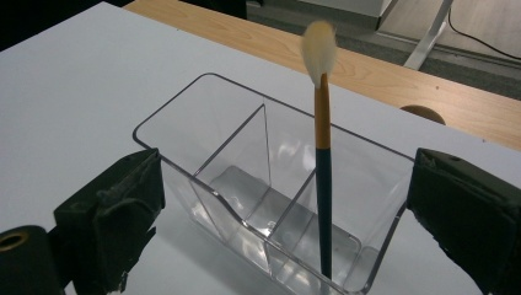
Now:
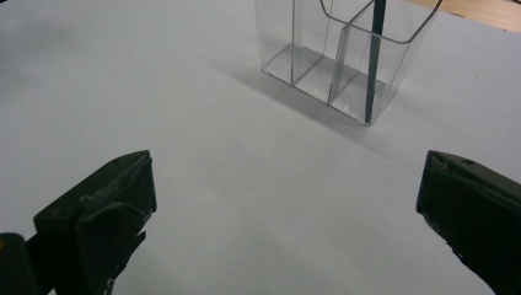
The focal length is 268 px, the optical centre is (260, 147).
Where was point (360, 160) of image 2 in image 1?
out of view
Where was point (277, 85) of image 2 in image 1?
[207, 241]
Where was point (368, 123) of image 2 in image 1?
out of view
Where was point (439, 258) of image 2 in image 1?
out of view
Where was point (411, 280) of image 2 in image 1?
out of view
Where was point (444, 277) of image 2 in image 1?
out of view
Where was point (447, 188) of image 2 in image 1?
on the gripper
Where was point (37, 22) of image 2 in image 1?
out of view
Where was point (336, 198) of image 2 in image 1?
out of view
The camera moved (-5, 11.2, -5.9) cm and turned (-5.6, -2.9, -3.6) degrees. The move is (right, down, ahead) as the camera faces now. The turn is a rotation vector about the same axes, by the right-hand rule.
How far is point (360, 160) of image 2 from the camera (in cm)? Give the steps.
Match in image 1: out of view, so can't triangulate
Estimated depth ≈ 21.9 cm
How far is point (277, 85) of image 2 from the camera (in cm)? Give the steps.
Match in image 1: (207, 241)
Lens distortion: small
Corrected for the turn = (207, 241) rotated by (5.6, 2.9, 3.6) degrees = (217, 209)
Disparity in y = 209 − 85 = 124 px
Pixels from centre = 209 − 147 = 62 px
Depth = (focal length × move down − pixels from centre × move ahead) ÷ disparity = (268 × 11.2 − 62 × (-5.9)) ÷ 124 = (3001.6 − (-365.8)) ÷ 124 = 3367.4 ÷ 124 = 27.2 cm
